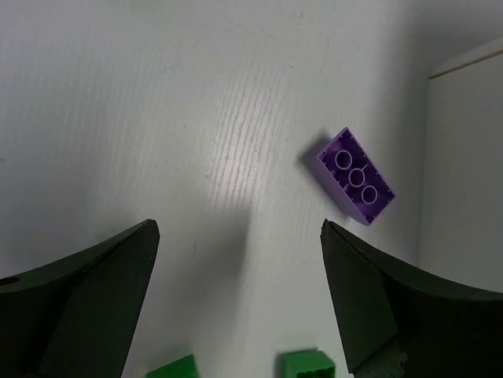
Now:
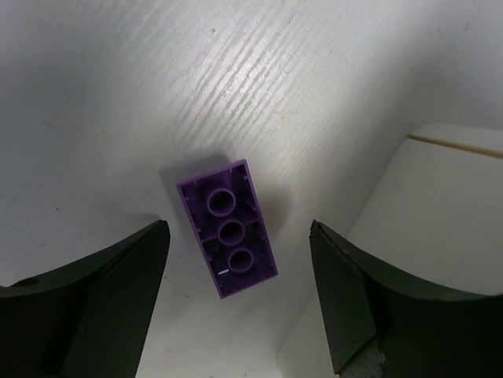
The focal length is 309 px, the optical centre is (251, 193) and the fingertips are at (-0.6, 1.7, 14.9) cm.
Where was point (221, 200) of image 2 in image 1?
[342, 158]
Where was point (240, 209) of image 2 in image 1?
[355, 160]
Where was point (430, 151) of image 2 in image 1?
[457, 77]
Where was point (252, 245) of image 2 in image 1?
[373, 181]
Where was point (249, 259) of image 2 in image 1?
[374, 192]
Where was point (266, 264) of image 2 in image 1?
[385, 191]
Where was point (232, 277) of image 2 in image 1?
[368, 209]
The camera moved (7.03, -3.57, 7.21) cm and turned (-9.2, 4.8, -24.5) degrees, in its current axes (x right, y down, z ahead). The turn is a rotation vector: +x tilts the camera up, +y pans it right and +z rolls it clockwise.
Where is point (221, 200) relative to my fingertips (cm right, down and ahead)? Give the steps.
Match in image 1: (342, 158)
Lens distortion: small
With the camera's turn undone = (342, 158) rotated by (9.2, -4.8, 24.5) degrees = (333, 145)
Shift in x = 333 − 221 = 112 px
Pixels from centre = 333 − 251 = 82 px
Depth = (focal length × move right − pixels from centre × move ahead) ÷ shift = (309 × 7.03 − 82 × 7.21) ÷ 112 = (2172.27 − 591.22) ÷ 112 = 1581.05 ÷ 112 = 14.1 cm
Right of the camera = (x − centre x) × depth ÷ focal length = (221 − 251) × 14.1 ÷ 309 = -1.4 cm
Down from the camera = (y − centre y) × depth ÷ focal length = (200 − 193) × 14.1 ÷ 309 = 0.3 cm
From the fingertips = (right, down, depth) − fingertips = (-1.4, 0.3, 14.1) − (-0.6, 1.7, 14.9) = (-0.8, -1.4, -0.8) cm
Between the fingers? maybe
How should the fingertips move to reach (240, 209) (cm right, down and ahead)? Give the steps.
Match in image 1: (355, 160)
Lens distortion: small
With the camera's turn undone = (355, 160) rotated by (9.2, -4.8, 24.5) degrees = (344, 153)
Shift in x = 344 − 240 = 104 px
Pixels from centre = 344 − 251 = 93 px
Depth = (focal length × move right − pixels from centre × move ahead) ÷ shift = (309 × 7.03 − 93 × 7.21) ÷ 104 = (2172.27 − 670.53) ÷ 104 = 1501.74 ÷ 104 = 14.4 cm
Right of the camera = (x − centre x) × depth ÷ focal length = (240 − 251) × 14.4 ÷ 309 = -0.5 cm
Down from the camera = (y − centre y) × depth ÷ focal length = (209 − 193) × 14.4 ÷ 309 = 0.7 cm
From the fingertips = (right, down, depth) − fingertips = (-0.5, 0.7, 14.4) − (-0.6, 1.7, 14.9) = (0.1, -1.0, -0.5) cm
Between the fingers? yes
